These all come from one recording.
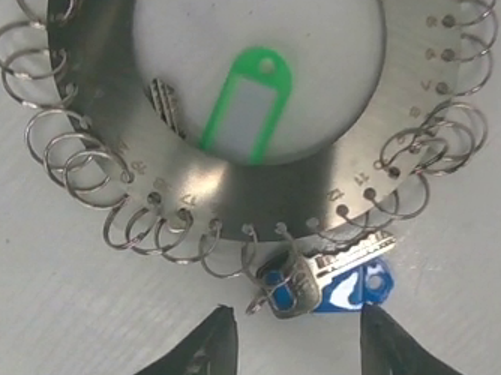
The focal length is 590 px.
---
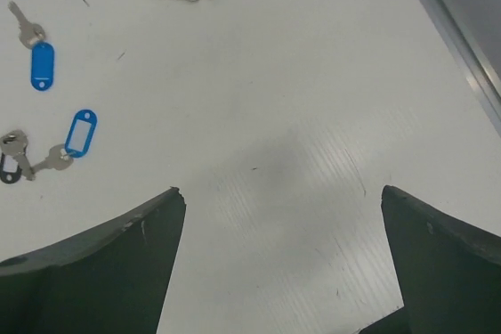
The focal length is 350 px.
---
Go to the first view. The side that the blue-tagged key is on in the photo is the right.
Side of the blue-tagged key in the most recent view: left.
